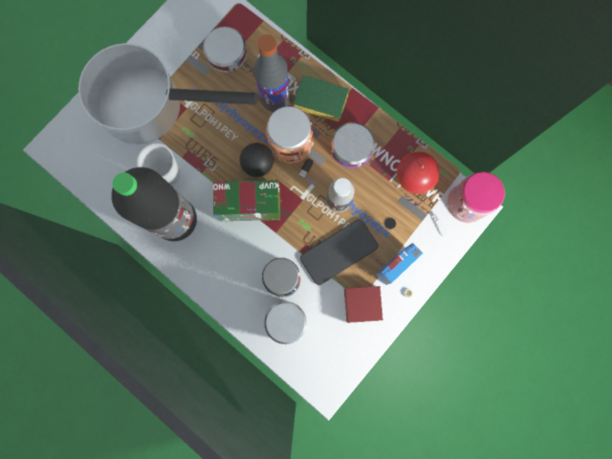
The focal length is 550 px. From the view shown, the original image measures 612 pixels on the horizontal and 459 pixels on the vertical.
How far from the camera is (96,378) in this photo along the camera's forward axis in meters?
1.864

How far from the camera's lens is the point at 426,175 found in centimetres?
101.9

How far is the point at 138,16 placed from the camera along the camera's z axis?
206.0cm

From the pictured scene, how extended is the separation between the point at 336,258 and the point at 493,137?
85.7 centimetres

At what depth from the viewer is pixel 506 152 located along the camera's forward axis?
66.30 inches

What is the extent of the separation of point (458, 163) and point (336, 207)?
107.5 cm

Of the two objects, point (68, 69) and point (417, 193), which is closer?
point (417, 193)

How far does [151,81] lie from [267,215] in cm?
37.8

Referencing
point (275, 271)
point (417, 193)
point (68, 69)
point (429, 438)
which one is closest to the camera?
point (275, 271)

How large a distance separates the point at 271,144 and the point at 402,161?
251 mm

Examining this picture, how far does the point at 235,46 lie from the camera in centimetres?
109.7

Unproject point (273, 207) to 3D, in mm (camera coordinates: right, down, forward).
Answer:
(-61, -41, 1007)

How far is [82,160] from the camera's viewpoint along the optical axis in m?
1.099

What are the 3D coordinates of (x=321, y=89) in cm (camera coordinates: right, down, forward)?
(3.1, -27.9, 109.2)

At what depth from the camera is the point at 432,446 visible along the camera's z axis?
1833mm

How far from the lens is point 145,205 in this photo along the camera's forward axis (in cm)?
82.0

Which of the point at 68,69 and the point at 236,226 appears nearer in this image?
the point at 236,226

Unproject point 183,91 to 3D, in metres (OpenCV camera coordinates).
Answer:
(-0.228, -0.256, 1.015)

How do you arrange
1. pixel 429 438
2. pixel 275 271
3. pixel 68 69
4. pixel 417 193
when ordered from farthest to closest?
pixel 68 69 → pixel 429 438 → pixel 417 193 → pixel 275 271

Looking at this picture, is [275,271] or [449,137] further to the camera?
[449,137]

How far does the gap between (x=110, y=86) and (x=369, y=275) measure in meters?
0.649

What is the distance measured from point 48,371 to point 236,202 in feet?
4.132

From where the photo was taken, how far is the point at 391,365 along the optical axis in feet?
6.139
